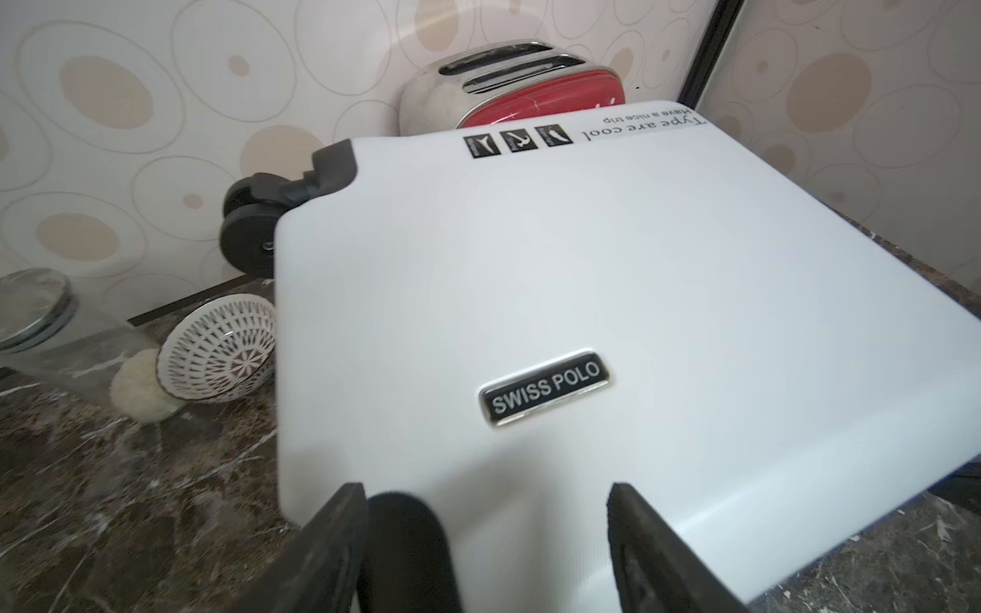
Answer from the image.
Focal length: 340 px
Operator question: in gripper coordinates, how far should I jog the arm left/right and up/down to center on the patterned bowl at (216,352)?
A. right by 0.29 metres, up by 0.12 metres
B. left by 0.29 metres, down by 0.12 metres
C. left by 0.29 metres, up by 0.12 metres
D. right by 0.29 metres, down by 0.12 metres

B

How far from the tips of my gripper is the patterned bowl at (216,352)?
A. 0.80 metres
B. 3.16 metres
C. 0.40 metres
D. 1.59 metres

C

